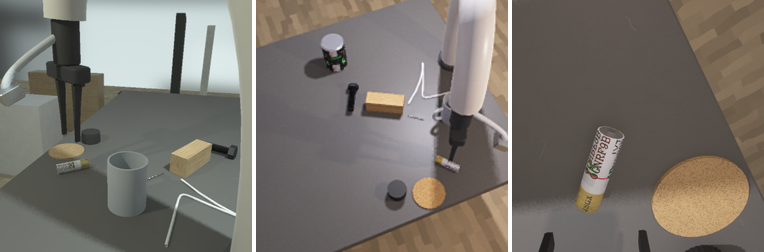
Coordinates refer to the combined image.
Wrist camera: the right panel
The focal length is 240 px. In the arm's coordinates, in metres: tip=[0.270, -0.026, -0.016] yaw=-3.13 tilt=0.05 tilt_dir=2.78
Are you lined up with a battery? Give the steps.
Battery: at (599, 169)
Where the gripper would land: (595, 175)
Offset right in the picture ≈ 0.003 m
Offset up in the picture ≈ 0.006 m
Picture right, in the arm's axes = (cos(yaw), sin(yaw)) = (cos(-3.13), sin(-3.13)) = (-1.000, -0.012)
Picture up, in the arm's axes = (-sin(yaw), cos(yaw)) = (0.012, -1.000)
Move = offset right × picture right + offset up × picture up = 0.003 × (-1.000, -0.012) + 0.006 × (0.012, -1.000) = (-0.003, -0.006) m
Goal = tip + move = (0.270, -0.026) + (-0.003, -0.006) = (0.267, -0.032) m
Distance to move = √((-0.003)² + (-0.006)²) = 0.007 m
Lined up (within 0.02 m)? 0.007 < 0.02, so yes
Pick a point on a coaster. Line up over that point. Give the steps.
Coaster: at (700, 196)
Where the gripper would land: (595, 175)
Offset right in the picture ≈ 0.093 m
Offset up in the picture ≈ -0.040 m
Picture right, in the arm's axes = (cos(yaw), sin(yaw)) = (cos(-3.13), sin(-3.13)) = (-1.000, -0.012)
Picture up, in the arm's axes = (-sin(yaw), cos(yaw)) = (0.012, -1.000)
Move = offset right × picture right + offset up × picture up = 0.093 × (-1.000, -0.012) + (-0.040) × (0.012, -1.000) = (-0.093, 0.039) m
Goal = tip + move = (0.270, -0.026) + (-0.093, 0.039) = (0.177, 0.013) m
Distance to move = √((-0.093)² + 0.039²) = 0.101 m
Lined up before the move (within 0.02 m)? 0.101 ≥ 0.02, so no
